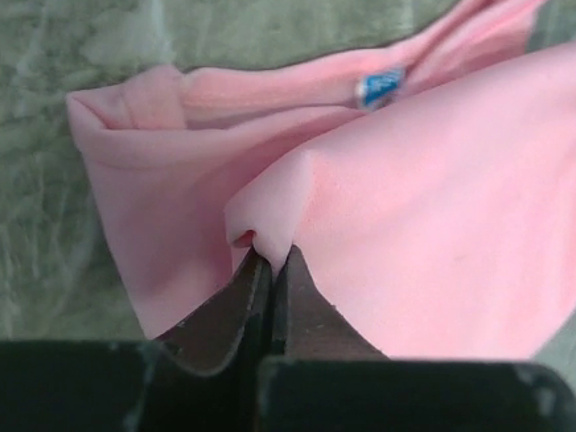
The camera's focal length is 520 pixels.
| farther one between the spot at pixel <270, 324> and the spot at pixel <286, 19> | The spot at pixel <286, 19>. |
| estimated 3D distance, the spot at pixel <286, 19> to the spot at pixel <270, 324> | 11.6cm. |
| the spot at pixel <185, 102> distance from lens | 15.6cm. |
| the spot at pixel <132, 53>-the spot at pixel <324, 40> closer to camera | The spot at pixel <132, 53>. |
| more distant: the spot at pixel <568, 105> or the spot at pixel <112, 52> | The spot at pixel <568, 105>. |
